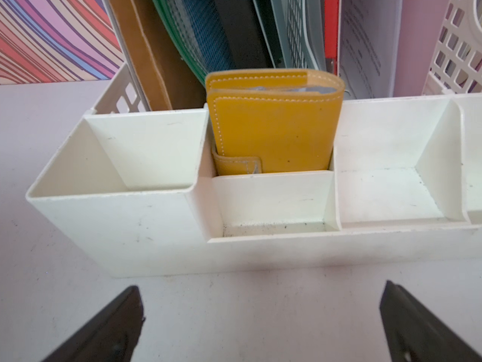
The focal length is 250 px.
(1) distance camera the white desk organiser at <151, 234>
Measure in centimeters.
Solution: 14.1 centimeters
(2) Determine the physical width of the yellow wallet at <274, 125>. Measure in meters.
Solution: 0.070 meters
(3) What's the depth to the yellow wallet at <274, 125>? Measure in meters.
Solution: 0.141 meters
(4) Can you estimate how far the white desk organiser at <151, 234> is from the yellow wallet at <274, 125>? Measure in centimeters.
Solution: 8.9 centimeters
